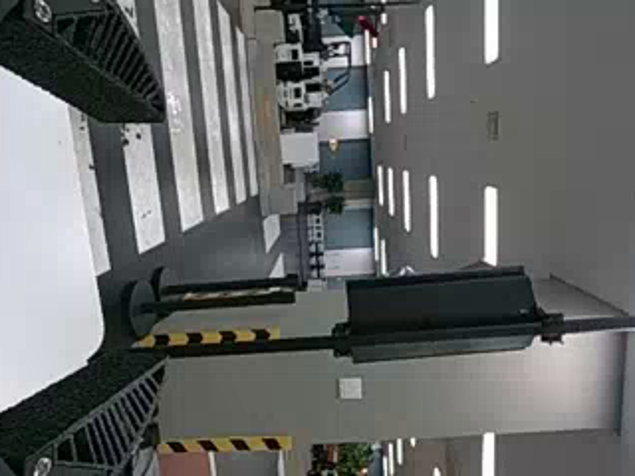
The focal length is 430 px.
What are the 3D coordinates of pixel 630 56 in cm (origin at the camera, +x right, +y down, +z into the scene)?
(161.4, -93.9, 216.9)

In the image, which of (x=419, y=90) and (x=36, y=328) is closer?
(x=36, y=328)

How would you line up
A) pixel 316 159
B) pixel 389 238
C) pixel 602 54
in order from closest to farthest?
pixel 602 54
pixel 316 159
pixel 389 238

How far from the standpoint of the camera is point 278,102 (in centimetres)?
873.8

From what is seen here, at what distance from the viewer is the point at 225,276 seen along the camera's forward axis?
4.425 meters

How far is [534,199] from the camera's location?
129.36 inches

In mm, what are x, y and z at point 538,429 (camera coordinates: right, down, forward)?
(1261, 1093, 2418)

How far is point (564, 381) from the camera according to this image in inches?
94.83

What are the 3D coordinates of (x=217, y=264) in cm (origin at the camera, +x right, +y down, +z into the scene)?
(-95.0, 25.4, 411.6)

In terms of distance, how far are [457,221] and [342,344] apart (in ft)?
13.823

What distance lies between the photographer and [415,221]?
7.972 meters

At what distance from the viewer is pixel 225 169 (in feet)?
15.236

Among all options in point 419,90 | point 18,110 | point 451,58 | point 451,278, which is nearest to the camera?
point 18,110

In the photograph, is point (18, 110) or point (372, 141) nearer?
point (18, 110)

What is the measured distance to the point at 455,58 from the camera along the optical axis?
5.078 meters

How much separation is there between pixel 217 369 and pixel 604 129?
261.9 cm

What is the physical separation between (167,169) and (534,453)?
3684 millimetres

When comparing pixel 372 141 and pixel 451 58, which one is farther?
pixel 372 141

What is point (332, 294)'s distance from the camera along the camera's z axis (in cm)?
309.0

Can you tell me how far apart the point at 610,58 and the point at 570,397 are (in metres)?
1.918

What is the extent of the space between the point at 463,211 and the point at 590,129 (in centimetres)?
259.7

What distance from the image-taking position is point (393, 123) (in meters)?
9.783

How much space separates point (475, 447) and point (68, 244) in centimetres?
556.5
